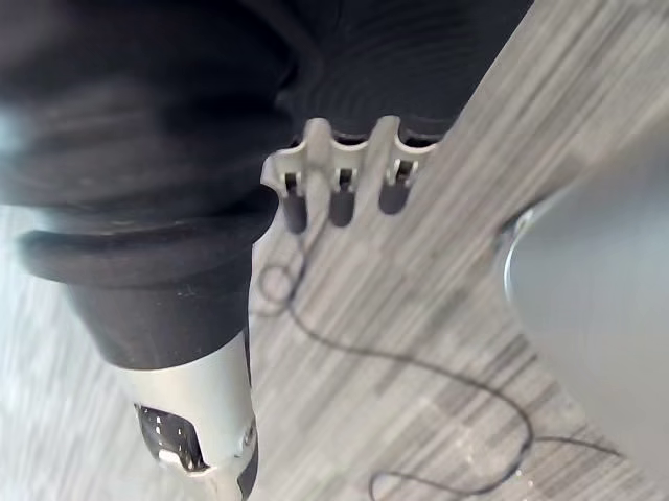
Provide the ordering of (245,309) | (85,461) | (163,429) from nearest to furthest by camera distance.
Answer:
(245,309), (163,429), (85,461)

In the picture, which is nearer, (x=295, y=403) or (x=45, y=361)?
(x=295, y=403)

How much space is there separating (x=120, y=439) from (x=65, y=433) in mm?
447

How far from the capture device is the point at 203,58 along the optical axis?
42 mm

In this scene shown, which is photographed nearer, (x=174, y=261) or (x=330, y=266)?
(x=174, y=261)

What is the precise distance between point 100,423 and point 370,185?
4.270 ft

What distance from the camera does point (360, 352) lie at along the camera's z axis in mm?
619

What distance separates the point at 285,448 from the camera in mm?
745

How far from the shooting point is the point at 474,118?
0.476m

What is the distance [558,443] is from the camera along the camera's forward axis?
0.482 meters

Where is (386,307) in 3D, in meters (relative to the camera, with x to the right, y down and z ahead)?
(0.114, 0.081, 0.581)

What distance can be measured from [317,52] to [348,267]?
0.551 meters

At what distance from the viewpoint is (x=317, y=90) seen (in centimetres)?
6.8

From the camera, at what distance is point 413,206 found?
533 millimetres

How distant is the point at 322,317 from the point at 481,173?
1.288 ft

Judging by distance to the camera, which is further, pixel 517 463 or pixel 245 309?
pixel 517 463

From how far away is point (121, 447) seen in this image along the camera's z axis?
1.088m

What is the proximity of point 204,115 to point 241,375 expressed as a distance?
9.6 centimetres

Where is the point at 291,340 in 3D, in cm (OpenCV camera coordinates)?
(-7.6, 17.1, 69.5)

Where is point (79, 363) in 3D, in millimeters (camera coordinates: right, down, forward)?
(-923, 374, 1162)

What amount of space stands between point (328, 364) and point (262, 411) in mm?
243

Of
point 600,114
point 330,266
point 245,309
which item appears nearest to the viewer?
point 245,309

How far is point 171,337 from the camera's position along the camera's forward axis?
0.064 metres
